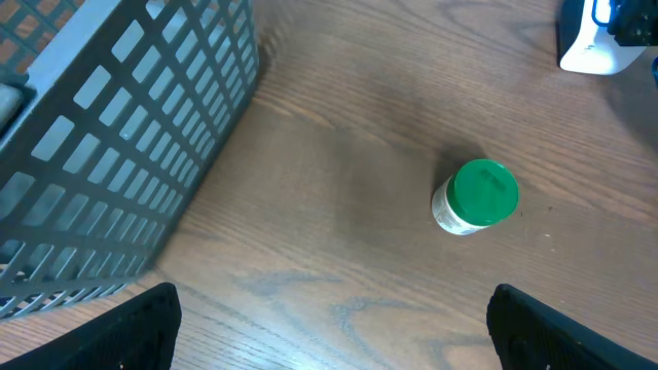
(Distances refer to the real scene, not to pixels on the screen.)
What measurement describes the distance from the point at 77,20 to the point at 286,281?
302 mm

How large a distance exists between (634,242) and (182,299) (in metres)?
0.542

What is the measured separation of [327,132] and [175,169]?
195 millimetres

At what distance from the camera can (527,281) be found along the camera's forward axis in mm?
388

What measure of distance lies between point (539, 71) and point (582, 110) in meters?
0.079

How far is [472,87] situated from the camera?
1.520 feet

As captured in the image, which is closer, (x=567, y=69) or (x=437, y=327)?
(x=437, y=327)

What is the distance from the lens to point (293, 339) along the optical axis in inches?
14.45

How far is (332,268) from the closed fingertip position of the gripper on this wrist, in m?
0.301

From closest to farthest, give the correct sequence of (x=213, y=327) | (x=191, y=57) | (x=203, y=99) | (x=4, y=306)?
(x=4, y=306) < (x=191, y=57) < (x=203, y=99) < (x=213, y=327)

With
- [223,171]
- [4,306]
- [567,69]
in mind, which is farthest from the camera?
[567,69]

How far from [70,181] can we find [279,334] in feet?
0.845

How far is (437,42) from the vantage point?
0.485 m

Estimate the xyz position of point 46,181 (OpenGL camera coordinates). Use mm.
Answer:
(-159, 2, -184)

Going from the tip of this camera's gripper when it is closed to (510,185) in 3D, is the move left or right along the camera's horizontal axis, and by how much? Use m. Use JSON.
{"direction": "right", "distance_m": 0.180}

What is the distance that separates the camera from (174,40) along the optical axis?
9.30 inches

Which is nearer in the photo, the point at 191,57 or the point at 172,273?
the point at 191,57

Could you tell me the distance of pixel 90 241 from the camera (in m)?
0.246

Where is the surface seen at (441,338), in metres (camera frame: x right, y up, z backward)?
(0.122, -0.171, -0.369)

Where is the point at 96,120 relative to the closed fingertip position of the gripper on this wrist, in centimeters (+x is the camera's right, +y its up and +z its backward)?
(-14.1, 7.3, -10.4)

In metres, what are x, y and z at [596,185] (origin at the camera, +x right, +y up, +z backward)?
(0.339, 0.000, -0.423)

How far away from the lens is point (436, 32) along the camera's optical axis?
1.610 ft

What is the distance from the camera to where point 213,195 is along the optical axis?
16.24 inches

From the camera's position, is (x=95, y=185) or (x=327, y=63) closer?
(x=95, y=185)

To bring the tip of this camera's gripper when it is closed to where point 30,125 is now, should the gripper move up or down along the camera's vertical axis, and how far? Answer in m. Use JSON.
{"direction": "up", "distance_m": 0.062}

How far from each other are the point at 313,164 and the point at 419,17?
28.3 cm

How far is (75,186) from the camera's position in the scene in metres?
0.207
